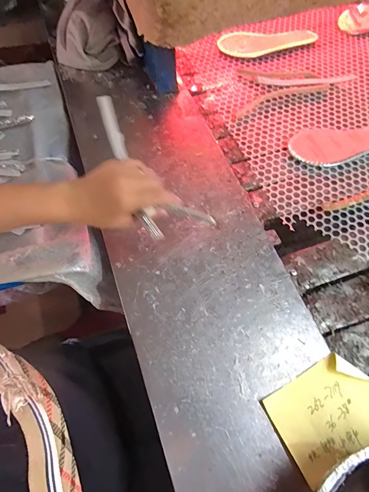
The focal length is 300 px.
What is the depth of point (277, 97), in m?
0.630
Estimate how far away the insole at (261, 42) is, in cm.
69.7
